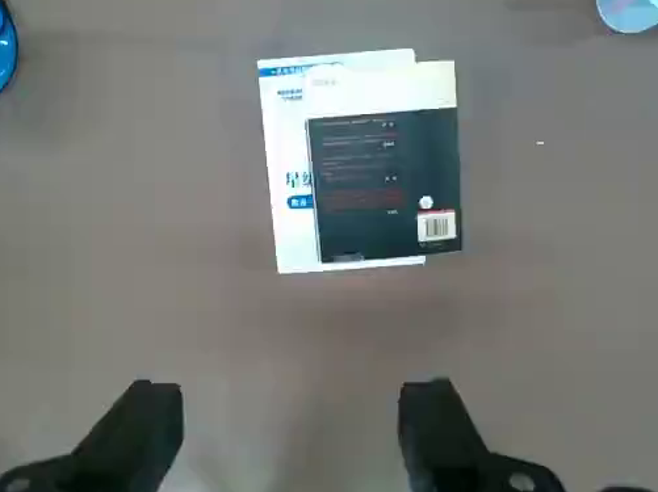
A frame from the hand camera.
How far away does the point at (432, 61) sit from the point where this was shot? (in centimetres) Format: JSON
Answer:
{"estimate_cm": 57.8}
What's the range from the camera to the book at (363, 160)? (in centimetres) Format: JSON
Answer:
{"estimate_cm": 54.8}
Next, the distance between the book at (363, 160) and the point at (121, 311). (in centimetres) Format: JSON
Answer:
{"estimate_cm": 36.6}
